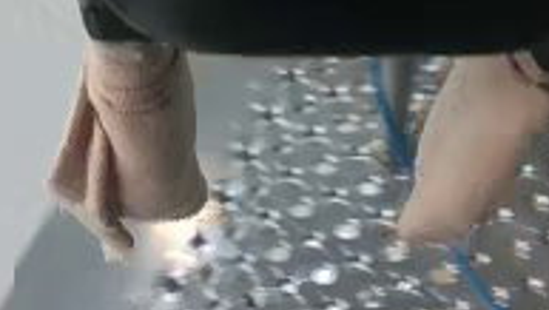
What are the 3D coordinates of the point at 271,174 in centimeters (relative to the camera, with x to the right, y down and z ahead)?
(-0.1, 0.8, 35.0)

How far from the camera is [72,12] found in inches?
15.20

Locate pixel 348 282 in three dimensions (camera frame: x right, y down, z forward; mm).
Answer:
(28, 49, 332)

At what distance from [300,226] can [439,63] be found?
9.0 centimetres

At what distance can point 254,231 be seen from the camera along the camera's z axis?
0.342 meters

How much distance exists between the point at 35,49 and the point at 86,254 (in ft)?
0.323

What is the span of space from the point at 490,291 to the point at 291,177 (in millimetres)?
88

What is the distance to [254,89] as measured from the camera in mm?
364

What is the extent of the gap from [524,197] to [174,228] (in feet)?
0.452

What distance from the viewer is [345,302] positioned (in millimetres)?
329

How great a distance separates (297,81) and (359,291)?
0.092m

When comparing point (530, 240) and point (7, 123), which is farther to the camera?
point (7, 123)

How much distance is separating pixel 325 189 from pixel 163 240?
0.222 ft

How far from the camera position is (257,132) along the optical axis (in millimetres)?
357

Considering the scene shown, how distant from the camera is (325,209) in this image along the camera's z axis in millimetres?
343

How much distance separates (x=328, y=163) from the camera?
0.349 m

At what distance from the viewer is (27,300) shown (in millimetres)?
341

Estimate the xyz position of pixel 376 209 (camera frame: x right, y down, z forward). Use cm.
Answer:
(4.0, 2.1, 34.1)

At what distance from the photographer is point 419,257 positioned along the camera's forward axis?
332 mm
